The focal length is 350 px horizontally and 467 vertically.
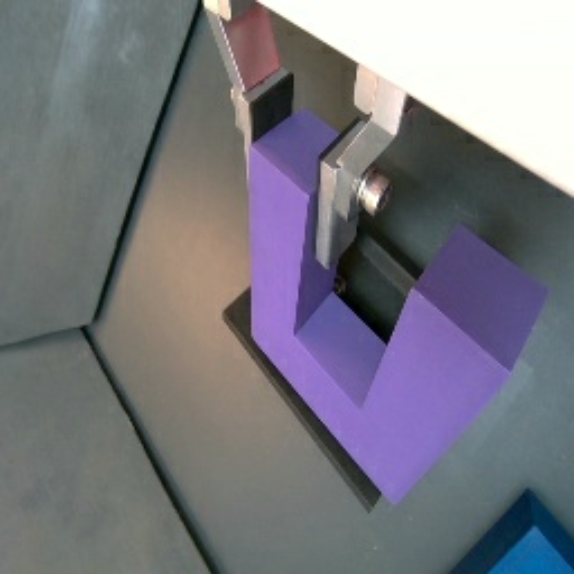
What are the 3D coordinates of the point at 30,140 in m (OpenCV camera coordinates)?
(-0.210, -0.092, 0.290)

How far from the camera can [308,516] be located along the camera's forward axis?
0.235 m

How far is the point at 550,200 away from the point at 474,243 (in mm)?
87

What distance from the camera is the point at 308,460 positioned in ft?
0.769

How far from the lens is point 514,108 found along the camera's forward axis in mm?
60

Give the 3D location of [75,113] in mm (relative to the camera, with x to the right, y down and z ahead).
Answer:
(-170, -108, 287)

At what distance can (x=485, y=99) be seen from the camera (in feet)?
0.207

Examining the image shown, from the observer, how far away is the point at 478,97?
64 mm

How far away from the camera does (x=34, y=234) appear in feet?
1.036

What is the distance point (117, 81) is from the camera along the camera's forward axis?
282mm

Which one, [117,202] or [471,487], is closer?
[471,487]

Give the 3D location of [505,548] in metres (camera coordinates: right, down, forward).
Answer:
(0.100, 0.088, 0.155)

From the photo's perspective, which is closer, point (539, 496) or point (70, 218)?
point (539, 496)

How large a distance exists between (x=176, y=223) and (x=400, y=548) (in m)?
0.240

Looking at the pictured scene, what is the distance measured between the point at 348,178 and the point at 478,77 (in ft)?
0.155

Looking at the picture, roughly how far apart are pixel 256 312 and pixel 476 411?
0.108m

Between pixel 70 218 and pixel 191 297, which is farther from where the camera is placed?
pixel 70 218

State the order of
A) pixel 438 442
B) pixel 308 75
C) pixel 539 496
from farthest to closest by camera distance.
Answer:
pixel 308 75, pixel 539 496, pixel 438 442

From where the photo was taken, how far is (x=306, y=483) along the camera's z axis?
235mm

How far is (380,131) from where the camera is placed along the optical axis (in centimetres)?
9.7

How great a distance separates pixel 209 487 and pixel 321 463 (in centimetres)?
10.5

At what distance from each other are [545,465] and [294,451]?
140 mm

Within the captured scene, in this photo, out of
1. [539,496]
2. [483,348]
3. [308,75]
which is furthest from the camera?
[308,75]
